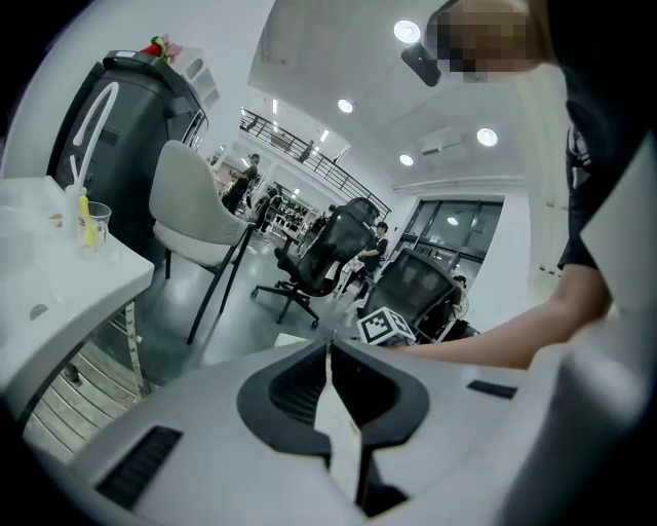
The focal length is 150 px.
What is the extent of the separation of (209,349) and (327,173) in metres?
6.385

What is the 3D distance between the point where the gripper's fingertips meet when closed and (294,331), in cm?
119.9

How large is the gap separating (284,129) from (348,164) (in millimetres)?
2867

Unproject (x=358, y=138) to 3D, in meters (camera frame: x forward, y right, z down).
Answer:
(5.080, 1.197, -4.890)

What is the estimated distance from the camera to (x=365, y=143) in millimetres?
5199

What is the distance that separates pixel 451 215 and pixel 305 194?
546.9cm

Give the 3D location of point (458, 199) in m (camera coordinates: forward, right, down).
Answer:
(4.211, 4.485, -2.164)

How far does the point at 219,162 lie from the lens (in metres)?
2.945

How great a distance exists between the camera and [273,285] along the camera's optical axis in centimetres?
172.8

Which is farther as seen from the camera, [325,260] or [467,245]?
[467,245]

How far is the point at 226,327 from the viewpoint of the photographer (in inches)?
31.98

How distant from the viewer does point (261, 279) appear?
1.666m

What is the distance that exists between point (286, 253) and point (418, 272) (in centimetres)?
99.1

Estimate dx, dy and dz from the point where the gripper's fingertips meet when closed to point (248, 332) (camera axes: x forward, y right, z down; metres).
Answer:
(0.782, -0.522, 0.400)

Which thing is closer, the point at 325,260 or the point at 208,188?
the point at 208,188

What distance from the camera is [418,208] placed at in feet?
18.438

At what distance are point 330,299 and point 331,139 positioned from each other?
6442 mm

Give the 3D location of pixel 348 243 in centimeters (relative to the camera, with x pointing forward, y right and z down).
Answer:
(121.0, 16.0, -14.6)

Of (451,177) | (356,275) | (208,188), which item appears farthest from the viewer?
(451,177)

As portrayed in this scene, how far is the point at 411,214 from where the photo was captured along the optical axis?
5.612 metres

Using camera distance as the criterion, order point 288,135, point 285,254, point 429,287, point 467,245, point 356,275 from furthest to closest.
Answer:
point 288,135 → point 467,245 → point 356,275 → point 285,254 → point 429,287

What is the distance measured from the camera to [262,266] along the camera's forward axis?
205.4 centimetres

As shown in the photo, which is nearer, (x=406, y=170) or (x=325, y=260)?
(x=325, y=260)

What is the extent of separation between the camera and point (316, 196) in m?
5.907

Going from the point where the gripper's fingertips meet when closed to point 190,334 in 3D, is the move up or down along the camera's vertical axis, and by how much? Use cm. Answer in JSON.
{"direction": "down", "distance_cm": 28.9}

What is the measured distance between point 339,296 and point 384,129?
229.10 inches

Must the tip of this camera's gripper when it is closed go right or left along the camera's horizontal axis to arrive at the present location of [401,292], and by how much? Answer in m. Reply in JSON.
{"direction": "right", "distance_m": 0.527}
